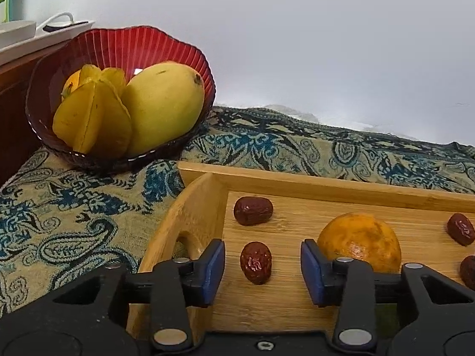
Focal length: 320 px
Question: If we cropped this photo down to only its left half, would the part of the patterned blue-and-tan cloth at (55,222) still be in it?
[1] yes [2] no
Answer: 1

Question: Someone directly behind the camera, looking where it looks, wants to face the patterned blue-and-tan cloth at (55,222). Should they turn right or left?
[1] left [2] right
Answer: 1

